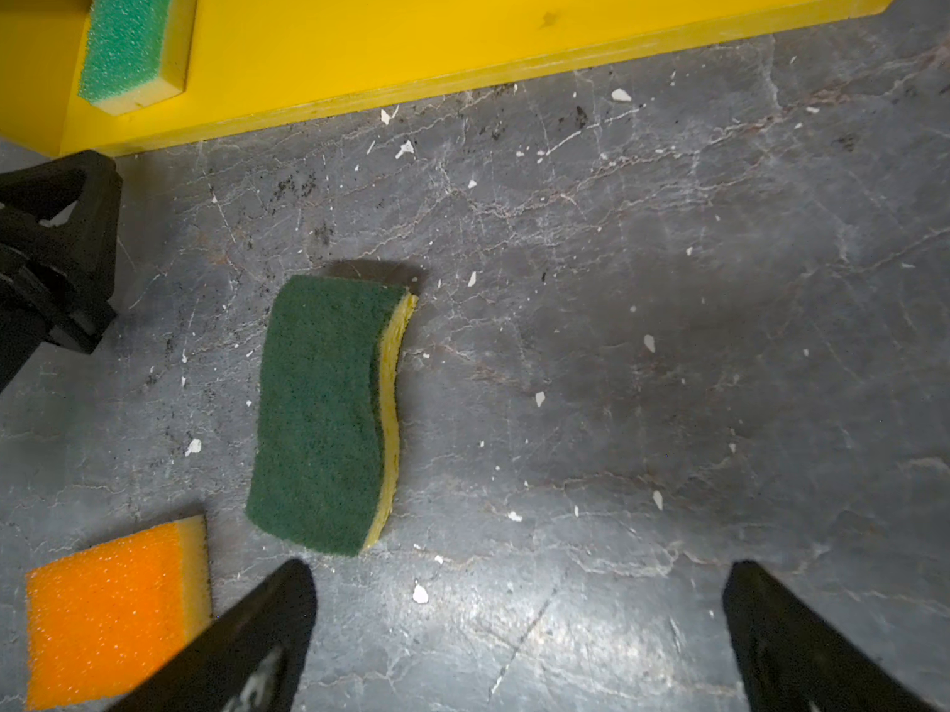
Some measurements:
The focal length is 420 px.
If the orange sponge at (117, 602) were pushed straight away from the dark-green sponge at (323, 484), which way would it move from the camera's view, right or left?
left
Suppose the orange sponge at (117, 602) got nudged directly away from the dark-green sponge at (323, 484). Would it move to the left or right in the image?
left
